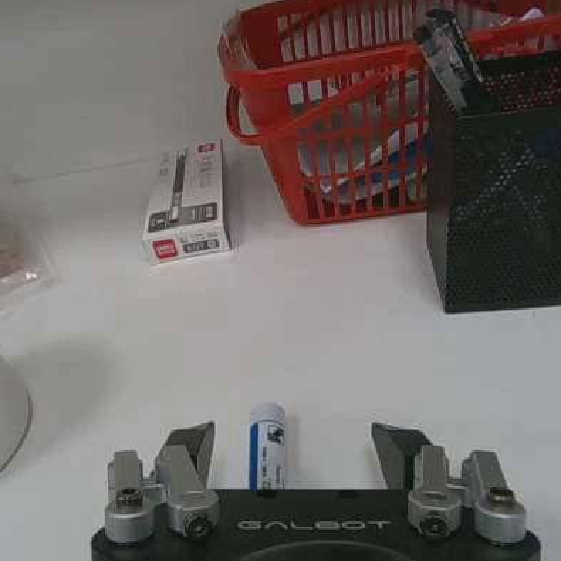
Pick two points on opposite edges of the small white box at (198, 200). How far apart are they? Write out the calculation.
Actual size ≈ 5.8 cm
Edges: (150, 204), (225, 199)
Size in the image = √((225 - 150)² + (204 - 199)²) = 75 px
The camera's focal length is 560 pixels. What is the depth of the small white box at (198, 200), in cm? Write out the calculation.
Distance = focal length × actual size / size in the image = 560 × 5.8 / 75 = 43.3 cm
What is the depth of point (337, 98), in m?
0.304
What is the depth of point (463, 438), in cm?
24.1
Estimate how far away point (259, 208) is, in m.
0.424
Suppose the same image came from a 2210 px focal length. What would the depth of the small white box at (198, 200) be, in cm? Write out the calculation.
Distance = focal length × actual size / size in the image = 2210 × 5.8 / 75 = 170.9 cm
